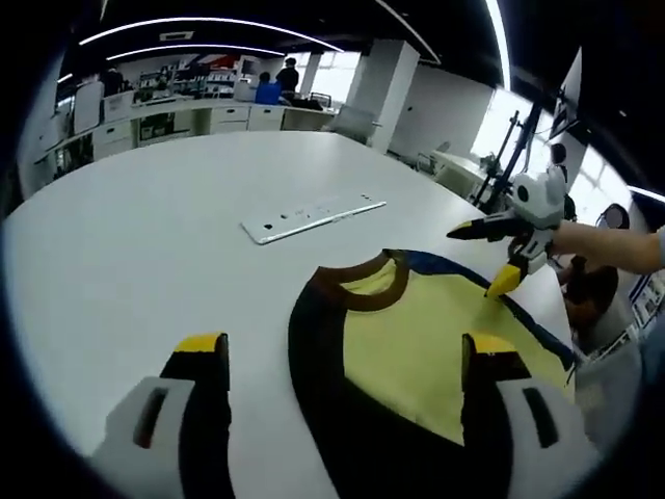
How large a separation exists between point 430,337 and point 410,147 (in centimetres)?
504.3

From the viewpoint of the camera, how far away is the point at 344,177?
51.8 cm

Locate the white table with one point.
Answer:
(135,239)

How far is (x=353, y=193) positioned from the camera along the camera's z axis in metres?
0.453

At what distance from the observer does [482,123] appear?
3.338 metres

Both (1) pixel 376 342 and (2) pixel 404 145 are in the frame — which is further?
(2) pixel 404 145

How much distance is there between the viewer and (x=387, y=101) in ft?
11.255

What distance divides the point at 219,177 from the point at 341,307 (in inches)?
13.68

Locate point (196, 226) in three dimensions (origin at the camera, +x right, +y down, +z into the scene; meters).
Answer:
(-0.197, -0.025, 0.249)

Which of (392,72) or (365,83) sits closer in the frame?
(392,72)

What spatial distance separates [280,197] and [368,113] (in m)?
2.685

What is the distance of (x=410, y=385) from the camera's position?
0.519 ft

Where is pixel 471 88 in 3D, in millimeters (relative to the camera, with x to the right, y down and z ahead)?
(2724, -3290, 3148)

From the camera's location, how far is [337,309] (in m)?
0.207

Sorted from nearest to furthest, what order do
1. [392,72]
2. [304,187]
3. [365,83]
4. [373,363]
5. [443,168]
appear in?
[373,363]
[304,187]
[443,168]
[392,72]
[365,83]

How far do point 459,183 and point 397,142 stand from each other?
9.896ft

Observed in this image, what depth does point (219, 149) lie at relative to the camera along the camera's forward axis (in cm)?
49.2

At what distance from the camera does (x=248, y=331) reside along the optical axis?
0.556ft
